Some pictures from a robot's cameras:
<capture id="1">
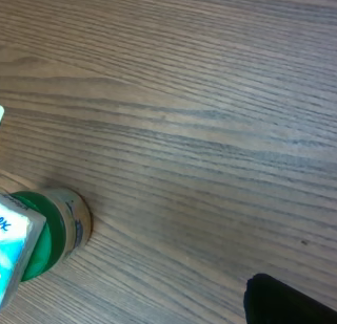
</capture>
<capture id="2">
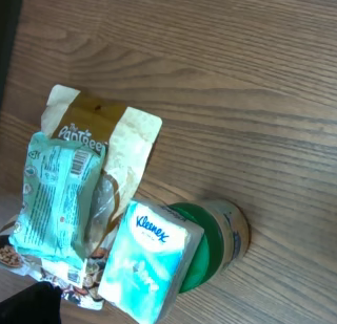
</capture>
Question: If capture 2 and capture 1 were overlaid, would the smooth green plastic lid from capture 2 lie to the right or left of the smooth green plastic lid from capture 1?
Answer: Right

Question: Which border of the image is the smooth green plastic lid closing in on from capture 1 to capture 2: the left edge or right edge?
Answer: Right edge

